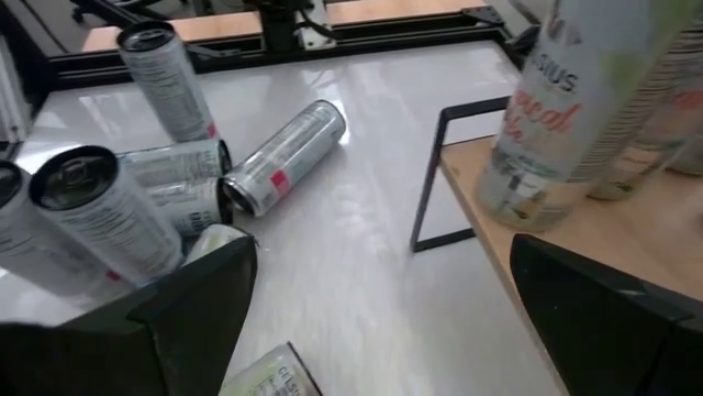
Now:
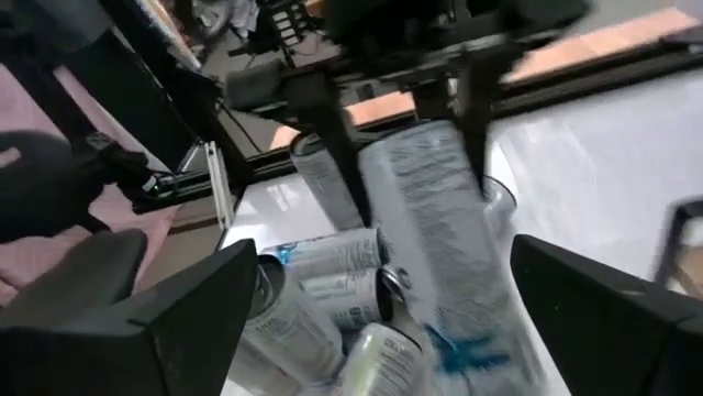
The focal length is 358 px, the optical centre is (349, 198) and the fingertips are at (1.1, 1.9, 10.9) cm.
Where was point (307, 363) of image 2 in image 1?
[142, 262]
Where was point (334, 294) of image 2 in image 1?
[172, 200]
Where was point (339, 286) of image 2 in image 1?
[178, 193]
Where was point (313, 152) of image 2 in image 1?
[150, 49]
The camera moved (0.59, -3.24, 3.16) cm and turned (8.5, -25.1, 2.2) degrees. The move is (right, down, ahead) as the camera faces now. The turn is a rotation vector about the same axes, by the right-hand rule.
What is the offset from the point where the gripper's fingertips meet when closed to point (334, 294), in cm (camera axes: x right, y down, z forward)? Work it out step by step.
Match in image 1: (172, 200)
Lens distortion: small
Without the rotation = (172, 200) rotated by (-8.5, 25.1, -2.2) degrees = (342, 255)
Parallax in y = 255 − 294 = -39 px
Pixels from centre = 255 − 198 = 57 px
Depth = (focal length × move down − pixels from centre × move ahead) ÷ parallax = (358 × (-3.24) − 57 × 3.16) ÷ (-39) = (-1159.92 − 180.12) ÷ (-39) = -1340.04 ÷ (-39) = 34.4 cm
Right of the camera = (x − centre x) × depth ÷ focal length = (334 − 349) × 34.4 ÷ 358 = -1.4 cm
Down from the camera = (y − centre y) × depth ÷ focal length = (294 − 198) × 34.4 ÷ 358 = 9.2 cm
From the fingertips = (right, down, depth) − fingertips = (-1.4, 9.2, 34.4) − (1.1, 1.9, 10.9) = (-2.5, 7.3, 23.5) cm
Would closing now pinch that exact spot? no
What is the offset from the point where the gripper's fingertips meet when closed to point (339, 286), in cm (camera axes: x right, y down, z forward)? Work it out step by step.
Match in image 1: (178, 193)
Lens distortion: small
Without the rotation = (178, 193) rotated by (-8.5, 25.1, -2.2) degrees = (347, 248)
Parallax in y = 248 − 286 = -38 px
Pixels from centre = 248 − 198 = 50 px
Depth = (focal length × move down − pixels from centre × move ahead) ÷ parallax = (358 × (-3.24) − 50 × 3.16) ÷ (-38) = (-1159.92 − 158) ÷ (-38) = -1317.92 ÷ (-38) = 34.7 cm
Right of the camera = (x − centre x) × depth ÷ focal length = (339 − 349) × 34.7 ÷ 358 = -1.0 cm
Down from the camera = (y − centre y) × depth ÷ focal length = (286 − 198) × 34.7 ÷ 358 = 8.5 cm
From the fingertips = (right, down, depth) − fingertips = (-1.0, 8.5, 34.7) − (1.1, 1.9, 10.9) = (-2.1, 6.6, 23.8) cm
Would closing now pinch that exact spot? no
